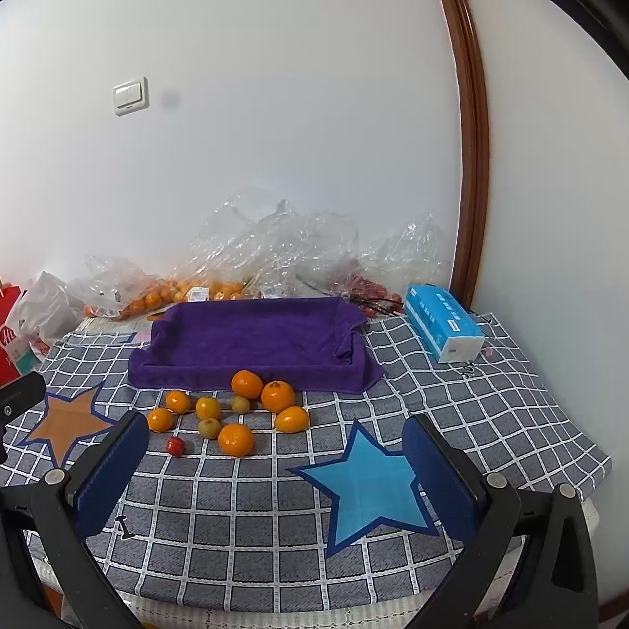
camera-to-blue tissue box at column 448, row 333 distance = 40 centimeters
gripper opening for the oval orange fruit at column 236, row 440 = 4 centimeters
